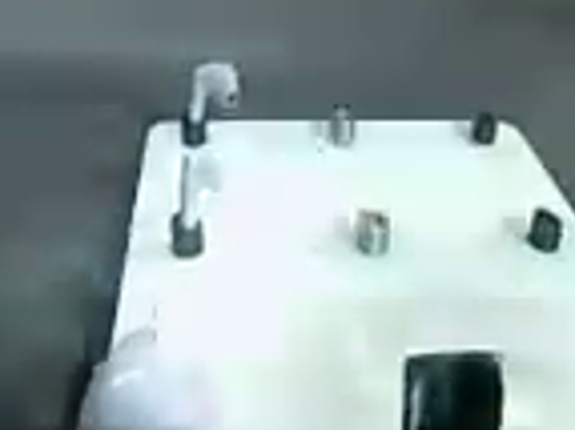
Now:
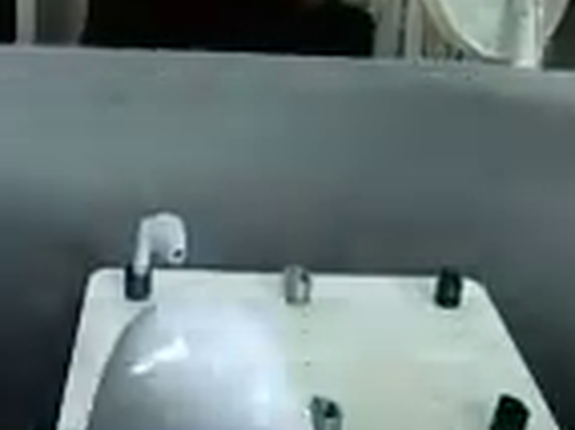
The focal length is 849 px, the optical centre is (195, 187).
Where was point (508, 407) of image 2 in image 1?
[543, 221]
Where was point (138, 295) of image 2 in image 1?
[195, 141]
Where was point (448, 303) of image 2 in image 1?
[484, 141]
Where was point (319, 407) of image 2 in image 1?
[369, 219]
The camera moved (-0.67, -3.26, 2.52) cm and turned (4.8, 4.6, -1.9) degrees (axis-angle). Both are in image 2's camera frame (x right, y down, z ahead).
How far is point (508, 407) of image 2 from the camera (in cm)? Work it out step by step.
In image 1: (543, 221)
Lens distortion: too large to triangulate
Depth ≈ 24.3 cm
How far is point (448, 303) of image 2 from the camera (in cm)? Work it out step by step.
In image 1: (484, 141)
Lens distortion: too large to triangulate
Depth ≈ 31.5 cm
